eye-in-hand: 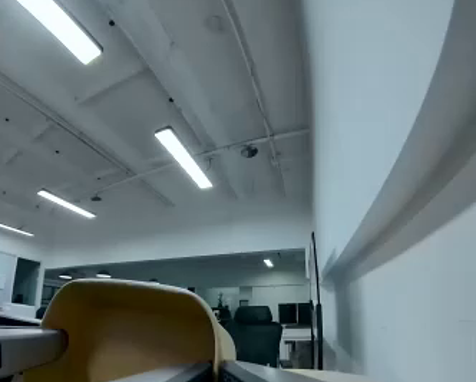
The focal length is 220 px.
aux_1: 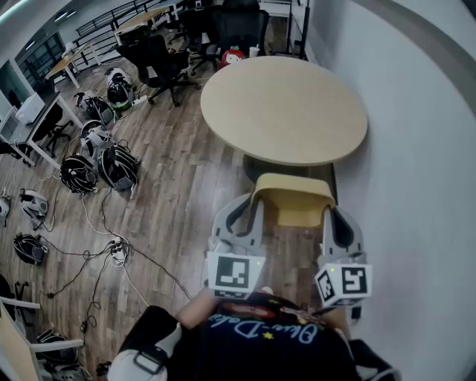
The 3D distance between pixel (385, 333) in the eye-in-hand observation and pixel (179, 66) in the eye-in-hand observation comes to 2.72 m.
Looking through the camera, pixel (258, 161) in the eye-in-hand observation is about 3.43 m away.
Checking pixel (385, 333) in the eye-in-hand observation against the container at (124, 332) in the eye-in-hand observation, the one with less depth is the container at (124, 332) in the eye-in-hand observation.
